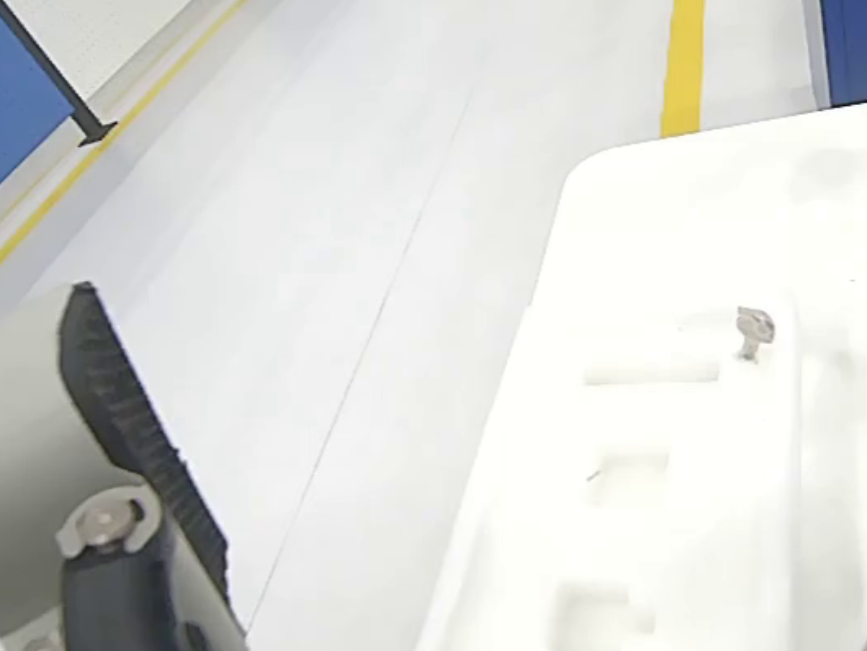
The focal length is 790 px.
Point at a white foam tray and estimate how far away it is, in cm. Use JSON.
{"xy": [610, 614], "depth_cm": 42.1}
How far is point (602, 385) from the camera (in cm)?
54.7
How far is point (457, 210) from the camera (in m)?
1.962
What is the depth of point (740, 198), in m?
0.687
